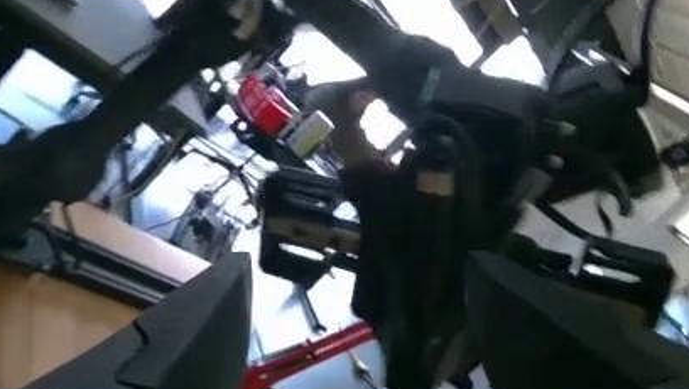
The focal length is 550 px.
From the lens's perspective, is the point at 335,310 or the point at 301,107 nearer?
the point at 301,107

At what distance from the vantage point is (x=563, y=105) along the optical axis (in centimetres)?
30.5

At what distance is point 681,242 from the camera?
5233 mm

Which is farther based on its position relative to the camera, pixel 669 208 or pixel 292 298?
pixel 669 208

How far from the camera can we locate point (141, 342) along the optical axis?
6.8 centimetres

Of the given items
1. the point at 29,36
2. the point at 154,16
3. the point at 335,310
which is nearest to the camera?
the point at 29,36

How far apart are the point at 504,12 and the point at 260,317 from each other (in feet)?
10.21

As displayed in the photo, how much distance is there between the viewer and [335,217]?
267 mm

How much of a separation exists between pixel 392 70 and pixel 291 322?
3.07 m

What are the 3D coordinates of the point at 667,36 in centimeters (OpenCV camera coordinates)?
(256.8, -126.1, 443.0)

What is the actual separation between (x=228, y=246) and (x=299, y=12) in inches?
100.12

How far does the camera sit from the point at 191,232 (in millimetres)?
2703

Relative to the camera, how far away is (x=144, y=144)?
309.2 centimetres

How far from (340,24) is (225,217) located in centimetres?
269.0

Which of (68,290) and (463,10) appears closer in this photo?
(68,290)

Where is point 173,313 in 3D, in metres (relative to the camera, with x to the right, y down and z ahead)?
(-0.024, 0.017, 0.076)

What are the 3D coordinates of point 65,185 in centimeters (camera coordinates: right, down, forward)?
(-31.1, -1.0, 59.1)

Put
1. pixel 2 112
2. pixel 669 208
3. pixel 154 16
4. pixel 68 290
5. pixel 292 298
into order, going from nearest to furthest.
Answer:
1. pixel 68 290
2. pixel 154 16
3. pixel 2 112
4. pixel 292 298
5. pixel 669 208

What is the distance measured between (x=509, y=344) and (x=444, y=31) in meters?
4.55

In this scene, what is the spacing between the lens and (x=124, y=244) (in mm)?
807

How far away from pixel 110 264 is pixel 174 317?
740 mm

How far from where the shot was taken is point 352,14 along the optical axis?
0.42 meters

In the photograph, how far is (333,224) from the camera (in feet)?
0.87
